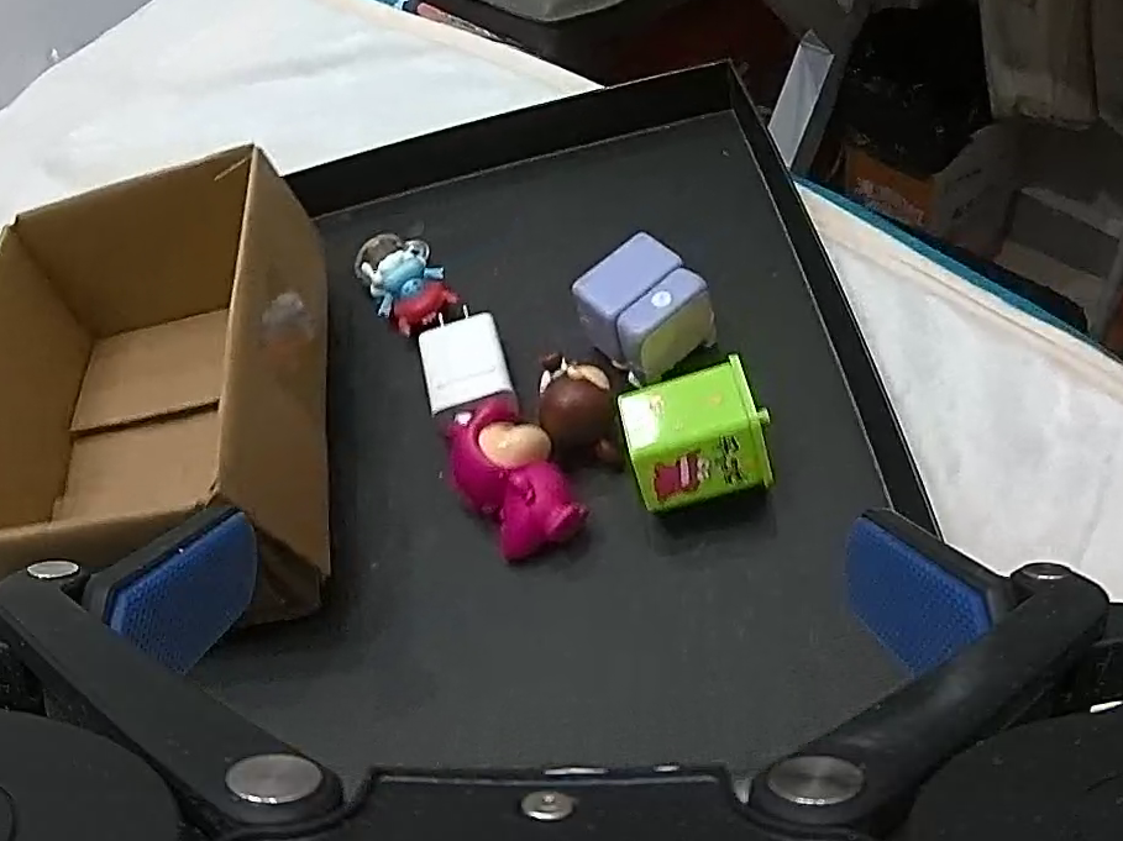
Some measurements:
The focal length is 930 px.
[request] Going by the image alone, is the small blue-red figurine at (405, 282) on the right or the left of the black tray at (646, 665)?
[reply] Left.
[request] With the brown figurine at (578, 405) as reference, answer right or left: where is the small blue-red figurine at (405, 282) in the image?
[reply] Left.
[request] Horizontally in the photo, is the path from the green cube at (702, 455) to the small blue-red figurine at (405, 282) to the right or to the left?
[reply] Left.
[request] Keeping the lilac cube at (646, 300) where it is, which way must the white charger be moved to reach it, right or left?
[reply] Right.
[request] Horizontally in the photo, is the path from the pink figurine at (517, 485) to the green cube at (702, 455) to the right or to the left?
[reply] Right.
[request] In the displayed image, does the black tray at (646, 665) lie down or up relative to the green cube at (702, 455)?
[reply] Down.
[request] Is the green cube at (702, 455) narrow enough to fit in a gripper that opens to 2.6 centimeters? Reply YES or NO.
[reply] NO.
